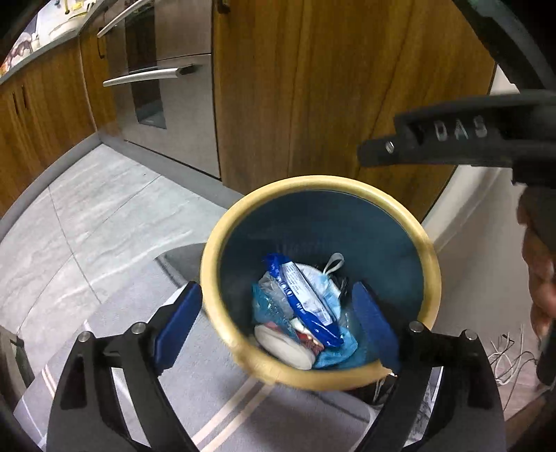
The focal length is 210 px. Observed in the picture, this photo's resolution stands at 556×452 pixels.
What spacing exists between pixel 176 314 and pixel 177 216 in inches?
22.04

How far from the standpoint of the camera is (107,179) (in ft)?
2.26

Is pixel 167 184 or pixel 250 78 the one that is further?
pixel 167 184

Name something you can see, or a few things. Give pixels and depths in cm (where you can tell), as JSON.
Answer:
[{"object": "tiled floor", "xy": [104, 216], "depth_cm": 56.2}, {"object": "wooden cabinet", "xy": [330, 87], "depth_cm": 24.5}, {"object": "grey striped mat", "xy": [222, 410]}]

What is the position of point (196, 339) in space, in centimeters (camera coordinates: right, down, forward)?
(-7.7, 10.8, 17.6)

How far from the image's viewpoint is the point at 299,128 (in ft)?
1.04

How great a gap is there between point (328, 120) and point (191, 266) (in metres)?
0.28

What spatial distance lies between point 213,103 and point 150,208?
40.3cm

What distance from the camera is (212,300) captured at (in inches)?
7.04

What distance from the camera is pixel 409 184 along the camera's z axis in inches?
10.77

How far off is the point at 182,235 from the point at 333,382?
0.52 metres

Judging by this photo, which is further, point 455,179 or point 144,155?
point 144,155

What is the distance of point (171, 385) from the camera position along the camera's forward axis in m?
0.14

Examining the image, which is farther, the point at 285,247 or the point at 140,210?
the point at 140,210

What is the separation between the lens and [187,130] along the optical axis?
458mm

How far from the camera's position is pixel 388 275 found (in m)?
0.27

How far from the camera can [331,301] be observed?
0.34m

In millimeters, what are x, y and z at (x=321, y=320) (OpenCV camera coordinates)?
(64, 129, 277)
